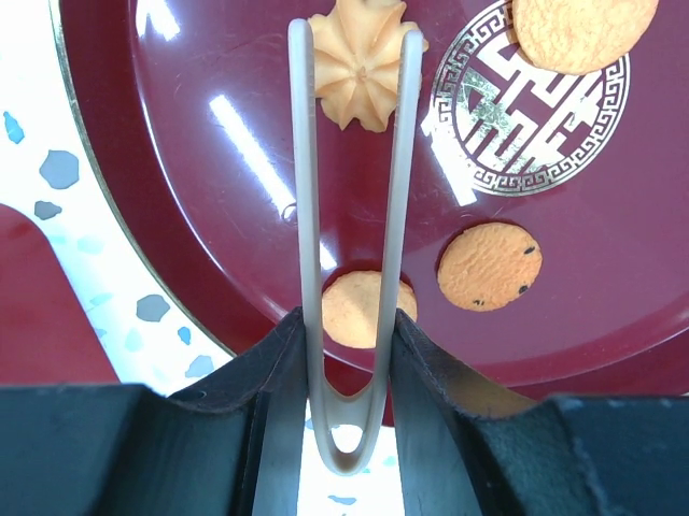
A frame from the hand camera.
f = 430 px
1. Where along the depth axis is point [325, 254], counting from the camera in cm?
18.2
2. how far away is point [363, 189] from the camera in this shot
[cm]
16.8
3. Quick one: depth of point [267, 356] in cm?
9.8
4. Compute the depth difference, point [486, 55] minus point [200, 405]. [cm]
7.6
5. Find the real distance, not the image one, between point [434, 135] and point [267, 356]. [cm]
10.4
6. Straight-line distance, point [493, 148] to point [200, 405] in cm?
13.7
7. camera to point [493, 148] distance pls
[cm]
15.9
